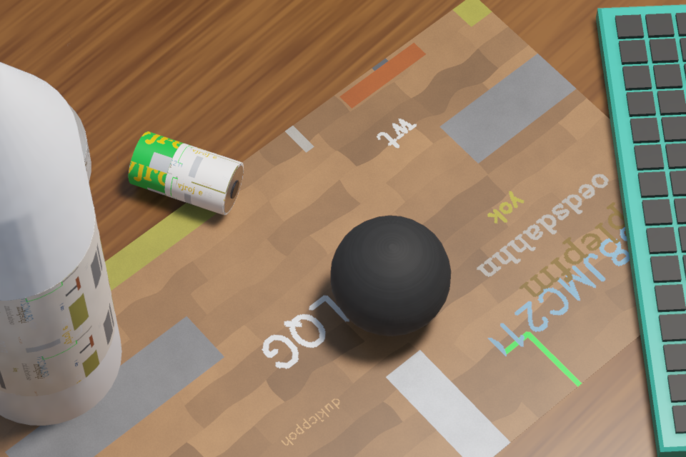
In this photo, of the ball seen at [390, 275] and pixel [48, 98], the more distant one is the ball seen at [390, 275].
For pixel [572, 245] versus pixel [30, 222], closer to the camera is pixel [30, 222].
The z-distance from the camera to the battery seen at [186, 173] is 119.9 cm.
